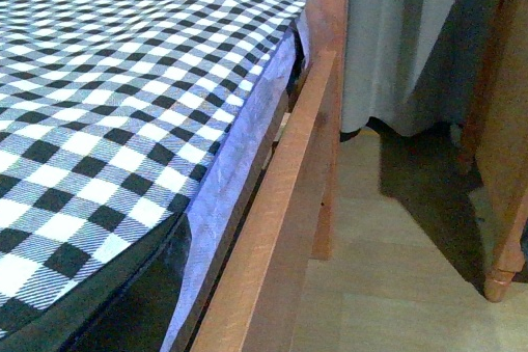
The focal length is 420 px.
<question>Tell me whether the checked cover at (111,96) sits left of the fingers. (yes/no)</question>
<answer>Yes.</answer>
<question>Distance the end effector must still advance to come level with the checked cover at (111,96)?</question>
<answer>0.107 meters more.</answer>
